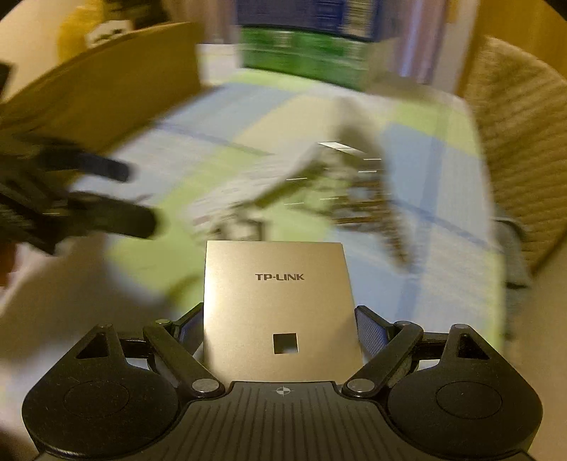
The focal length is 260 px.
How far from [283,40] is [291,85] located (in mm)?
98

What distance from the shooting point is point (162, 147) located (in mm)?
281

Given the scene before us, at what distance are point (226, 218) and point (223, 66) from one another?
0.453 m

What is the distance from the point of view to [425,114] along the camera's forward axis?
1.185 feet

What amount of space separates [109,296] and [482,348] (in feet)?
0.723

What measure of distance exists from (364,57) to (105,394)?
1.553 ft

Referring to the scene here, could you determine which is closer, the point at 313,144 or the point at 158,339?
the point at 158,339

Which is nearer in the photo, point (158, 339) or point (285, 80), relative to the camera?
point (158, 339)

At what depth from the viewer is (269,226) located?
210mm

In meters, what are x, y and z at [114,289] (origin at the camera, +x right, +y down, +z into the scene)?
(-0.127, 0.034, 0.171)

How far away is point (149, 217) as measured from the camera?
0.144 meters

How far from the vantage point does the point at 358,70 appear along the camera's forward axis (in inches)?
13.92

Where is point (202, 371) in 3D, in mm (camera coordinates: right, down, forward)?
(-21, 34, 64)

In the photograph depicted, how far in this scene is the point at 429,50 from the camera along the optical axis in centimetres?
87.7

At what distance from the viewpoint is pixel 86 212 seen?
111 millimetres

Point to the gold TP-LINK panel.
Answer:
[280,301]

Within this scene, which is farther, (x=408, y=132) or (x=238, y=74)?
(x=238, y=74)

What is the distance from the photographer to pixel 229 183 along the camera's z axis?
24.0 centimetres
